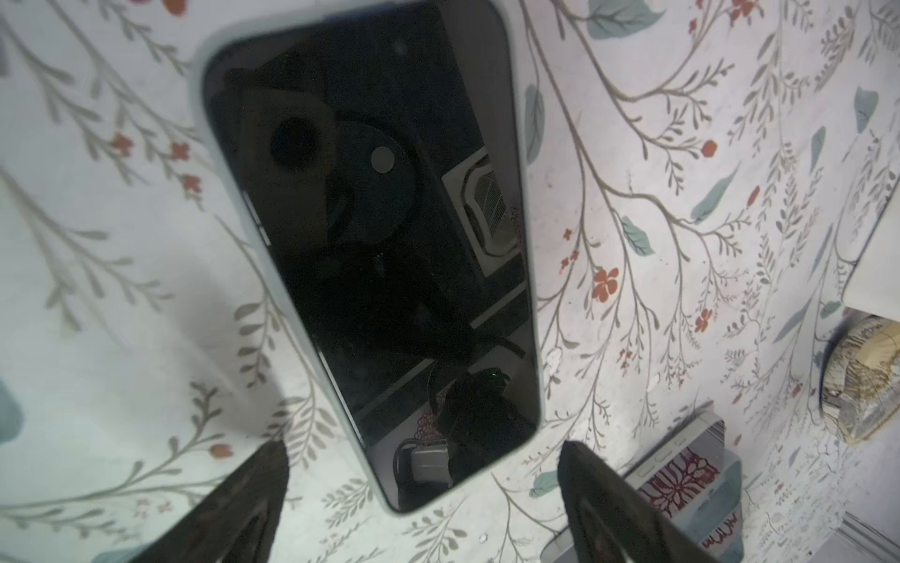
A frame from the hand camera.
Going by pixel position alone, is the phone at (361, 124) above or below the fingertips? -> In the picture, the phone at (361, 124) is above the fingertips.
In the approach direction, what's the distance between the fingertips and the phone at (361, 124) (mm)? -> 23 mm from the fingertips.
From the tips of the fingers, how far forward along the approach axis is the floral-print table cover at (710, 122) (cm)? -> 7.2 cm from the fingertips.
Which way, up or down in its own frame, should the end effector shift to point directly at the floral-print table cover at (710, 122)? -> You'd move up.
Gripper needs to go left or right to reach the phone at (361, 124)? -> Should be left.
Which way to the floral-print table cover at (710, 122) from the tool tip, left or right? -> Pretty sure it's right.
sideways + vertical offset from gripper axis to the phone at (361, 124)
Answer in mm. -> The gripper should go 17 mm to the left and 85 mm up.
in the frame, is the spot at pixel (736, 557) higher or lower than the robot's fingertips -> The spot at pixel (736, 557) is lower in the frame.
